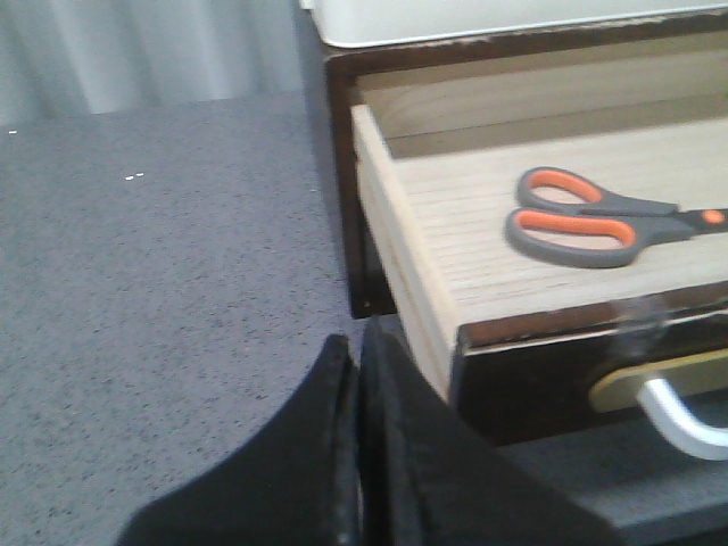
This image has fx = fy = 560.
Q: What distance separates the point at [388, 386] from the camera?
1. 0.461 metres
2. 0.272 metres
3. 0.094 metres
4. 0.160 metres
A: 3. 0.094 metres
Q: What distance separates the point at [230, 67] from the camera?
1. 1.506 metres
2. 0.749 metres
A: 2. 0.749 metres
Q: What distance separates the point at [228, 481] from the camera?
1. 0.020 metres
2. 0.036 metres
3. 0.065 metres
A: 3. 0.065 metres
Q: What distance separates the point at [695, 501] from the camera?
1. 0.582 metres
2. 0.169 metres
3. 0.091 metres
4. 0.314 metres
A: 4. 0.314 metres
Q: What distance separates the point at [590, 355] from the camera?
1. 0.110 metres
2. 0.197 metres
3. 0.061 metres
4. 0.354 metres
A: 2. 0.197 metres
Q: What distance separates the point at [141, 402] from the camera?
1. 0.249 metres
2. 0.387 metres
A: 2. 0.387 metres
